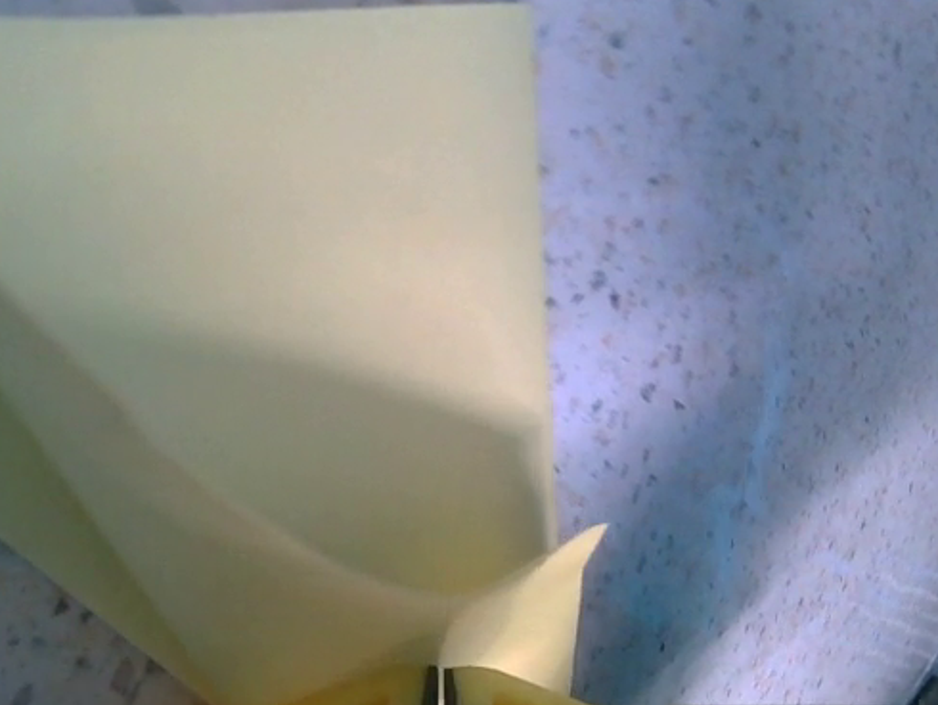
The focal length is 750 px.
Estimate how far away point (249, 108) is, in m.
0.066
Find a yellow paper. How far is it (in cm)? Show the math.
Pixel: (182, 288)
Endpoints: (206, 18), (206, 692)
Span in the image = 692 - 18 = 674 px
Real span ≈ 6.4 cm
Distance from the camera = focal length * real span / span in the image = 750 * 6.4 / 674 = 7.1 cm
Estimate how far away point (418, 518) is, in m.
0.094
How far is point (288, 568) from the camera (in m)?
0.081
